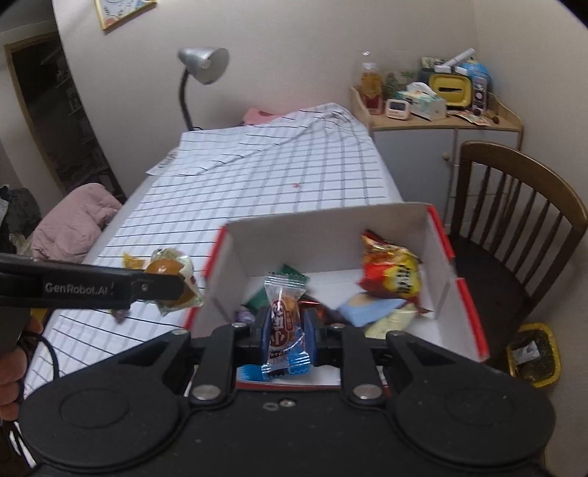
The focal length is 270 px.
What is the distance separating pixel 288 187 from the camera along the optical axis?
2.016ft

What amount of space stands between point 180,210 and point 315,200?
34.0cm

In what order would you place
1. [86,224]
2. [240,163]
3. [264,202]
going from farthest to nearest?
[86,224], [240,163], [264,202]

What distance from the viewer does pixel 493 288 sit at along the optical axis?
62.1cm

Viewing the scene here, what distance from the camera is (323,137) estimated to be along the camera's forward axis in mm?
786

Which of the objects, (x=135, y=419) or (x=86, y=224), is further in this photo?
(x=86, y=224)

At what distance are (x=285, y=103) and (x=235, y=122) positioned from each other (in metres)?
0.23

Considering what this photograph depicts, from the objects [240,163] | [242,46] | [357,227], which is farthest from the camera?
[242,46]

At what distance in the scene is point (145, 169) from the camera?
4.073 ft

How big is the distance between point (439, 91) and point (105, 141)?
155.2cm

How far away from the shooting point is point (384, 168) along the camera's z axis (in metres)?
0.60

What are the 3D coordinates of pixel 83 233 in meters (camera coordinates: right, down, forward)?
(-0.870, -0.070, 0.924)

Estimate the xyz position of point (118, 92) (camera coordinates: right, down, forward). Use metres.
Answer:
(-0.802, -0.742, 0.945)

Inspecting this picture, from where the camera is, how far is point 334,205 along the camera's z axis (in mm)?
529

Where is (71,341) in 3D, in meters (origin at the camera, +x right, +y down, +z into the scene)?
(-0.433, 0.183, 0.394)

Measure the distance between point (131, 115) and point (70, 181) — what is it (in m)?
2.60

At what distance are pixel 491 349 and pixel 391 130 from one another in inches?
26.60

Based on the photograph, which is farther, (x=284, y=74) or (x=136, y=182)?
(x=136, y=182)

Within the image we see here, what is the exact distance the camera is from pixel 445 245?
0.26 meters

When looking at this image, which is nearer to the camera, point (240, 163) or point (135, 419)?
point (135, 419)

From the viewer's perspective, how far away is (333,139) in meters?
0.76

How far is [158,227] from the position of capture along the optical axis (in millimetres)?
615

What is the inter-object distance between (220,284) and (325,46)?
3.244 feet
